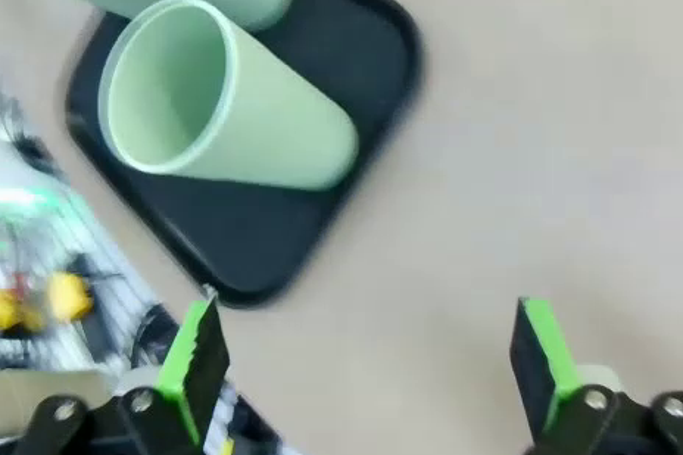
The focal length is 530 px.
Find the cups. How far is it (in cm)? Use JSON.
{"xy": [224, 109], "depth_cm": 23.0}
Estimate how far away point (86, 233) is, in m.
0.689
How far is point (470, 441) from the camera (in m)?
0.317
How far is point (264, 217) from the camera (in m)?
0.398
